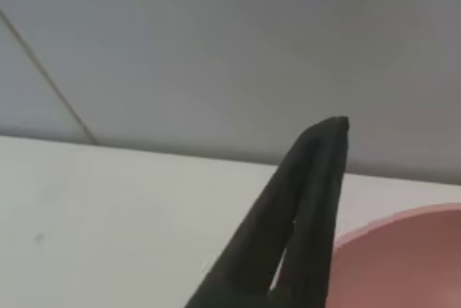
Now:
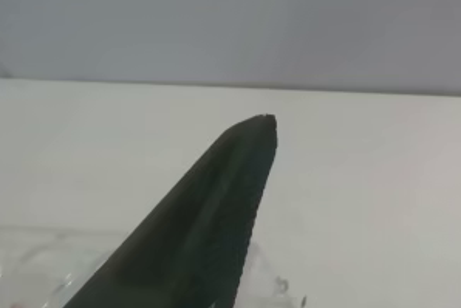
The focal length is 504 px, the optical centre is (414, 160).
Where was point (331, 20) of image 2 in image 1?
out of view
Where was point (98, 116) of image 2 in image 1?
out of view
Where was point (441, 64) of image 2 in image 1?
[18, 98]
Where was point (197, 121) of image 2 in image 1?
out of view
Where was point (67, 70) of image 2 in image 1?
out of view
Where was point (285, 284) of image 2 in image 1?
out of view
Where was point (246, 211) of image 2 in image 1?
on the gripper
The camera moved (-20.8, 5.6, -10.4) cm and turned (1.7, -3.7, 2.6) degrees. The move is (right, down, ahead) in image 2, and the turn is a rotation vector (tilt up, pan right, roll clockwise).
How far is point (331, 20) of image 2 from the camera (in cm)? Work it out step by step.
Same point in image 1: out of view, so can't triangulate
Estimated depth ≈ 35.2 cm
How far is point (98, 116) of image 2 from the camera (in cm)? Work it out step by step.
Same point in image 1: out of view, so can't triangulate
Estimated depth ≈ 39.8 cm
